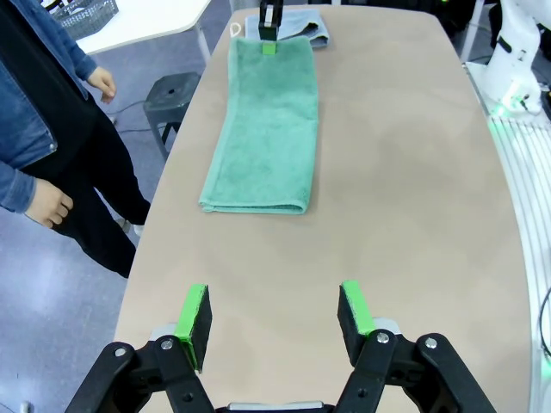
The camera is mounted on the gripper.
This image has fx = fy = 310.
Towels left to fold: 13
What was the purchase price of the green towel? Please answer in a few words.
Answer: Cannot be determined from the photo
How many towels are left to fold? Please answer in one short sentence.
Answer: There are 13 towels left to fold.
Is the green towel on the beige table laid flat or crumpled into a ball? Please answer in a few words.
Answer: Laid flat
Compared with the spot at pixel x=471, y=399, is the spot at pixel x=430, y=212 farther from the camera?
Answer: yes
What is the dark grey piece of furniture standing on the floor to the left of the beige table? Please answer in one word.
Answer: Stool
